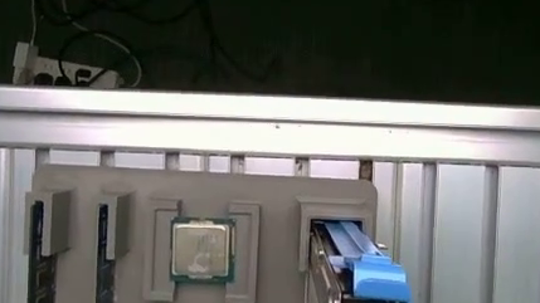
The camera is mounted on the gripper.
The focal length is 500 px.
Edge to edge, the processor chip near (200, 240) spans 3.5cm.
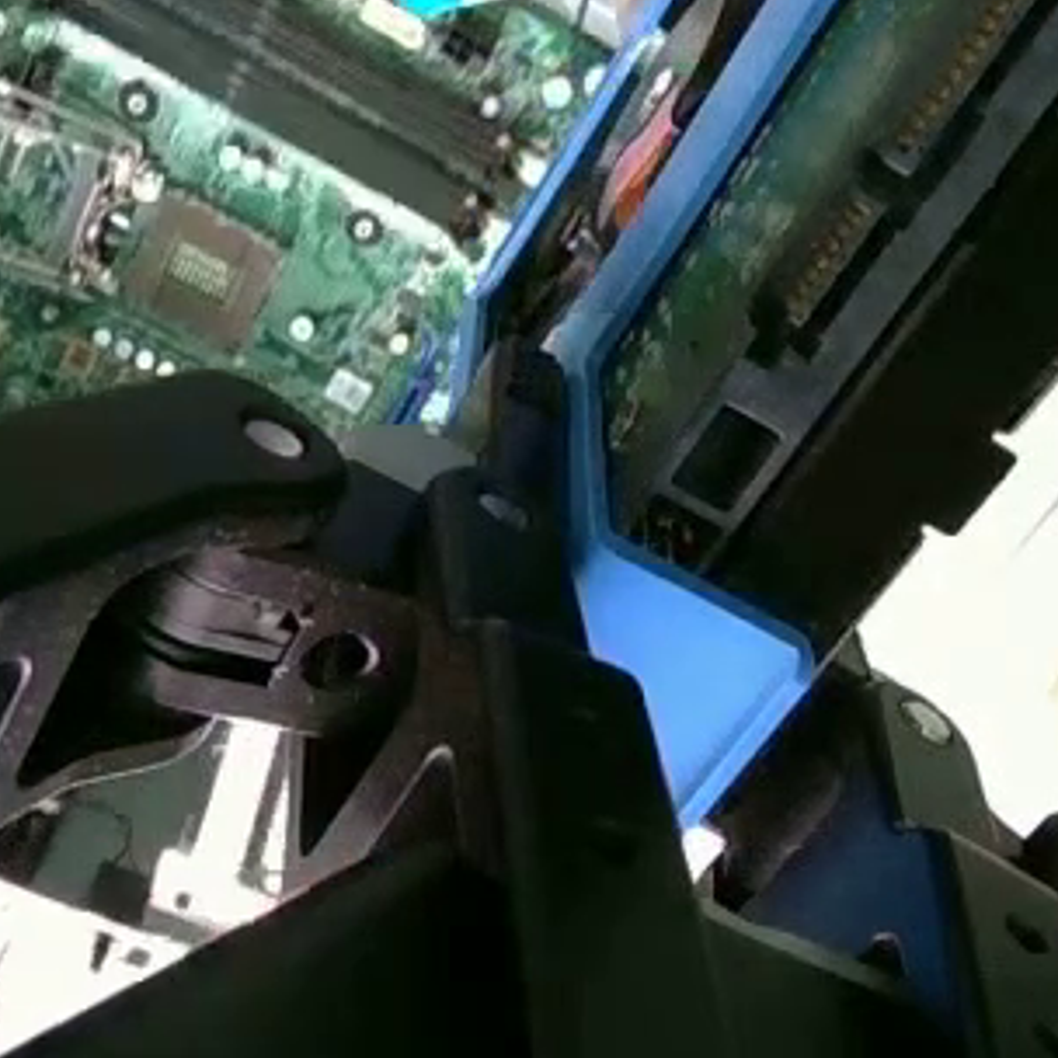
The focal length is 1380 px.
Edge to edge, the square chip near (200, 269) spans 4.3cm.
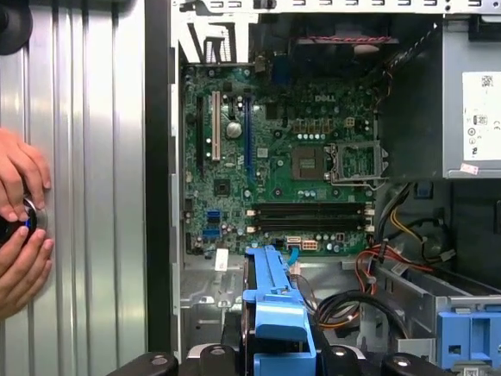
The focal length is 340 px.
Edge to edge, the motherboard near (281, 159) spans 24.7cm.
